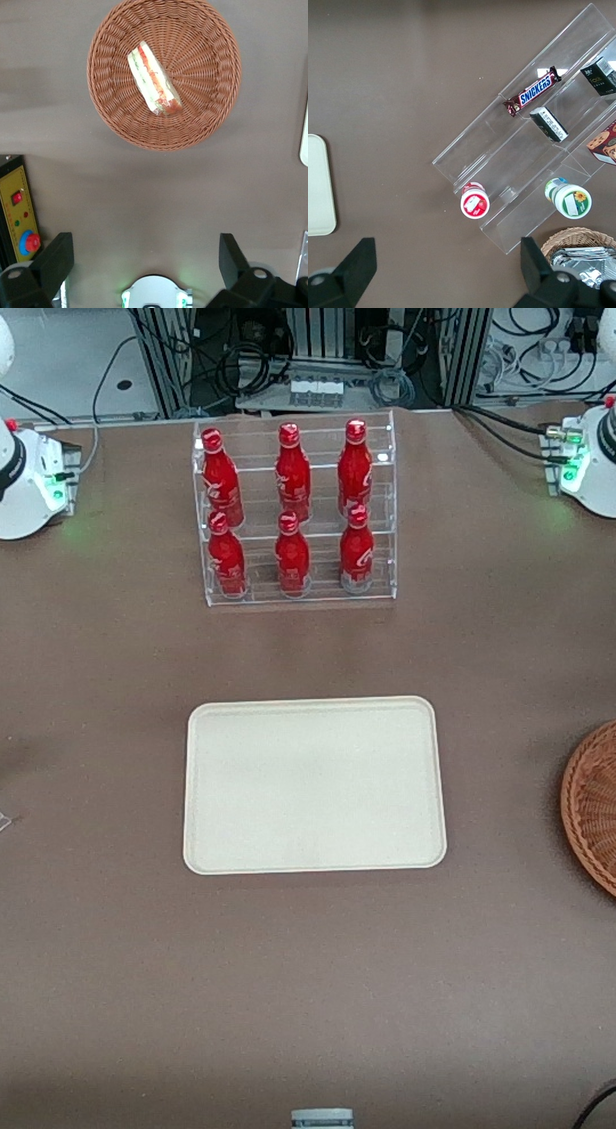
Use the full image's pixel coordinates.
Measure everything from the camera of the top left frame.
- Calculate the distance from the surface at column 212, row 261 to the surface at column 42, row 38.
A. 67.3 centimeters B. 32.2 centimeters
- A. 67.3 centimeters
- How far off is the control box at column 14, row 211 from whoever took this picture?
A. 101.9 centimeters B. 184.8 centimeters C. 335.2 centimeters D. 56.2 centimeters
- D. 56.2 centimeters
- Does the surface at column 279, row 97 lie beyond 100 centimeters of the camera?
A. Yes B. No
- B. No
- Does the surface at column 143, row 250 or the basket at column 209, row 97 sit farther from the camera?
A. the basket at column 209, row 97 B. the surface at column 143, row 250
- B. the surface at column 143, row 250
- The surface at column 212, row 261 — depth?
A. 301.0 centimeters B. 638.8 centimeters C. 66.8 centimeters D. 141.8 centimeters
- C. 66.8 centimeters
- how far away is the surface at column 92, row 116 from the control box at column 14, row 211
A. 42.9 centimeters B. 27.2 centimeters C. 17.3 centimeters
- B. 27.2 centimeters
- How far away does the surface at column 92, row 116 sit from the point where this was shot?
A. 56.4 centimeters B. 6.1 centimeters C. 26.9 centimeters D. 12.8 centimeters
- A. 56.4 centimeters
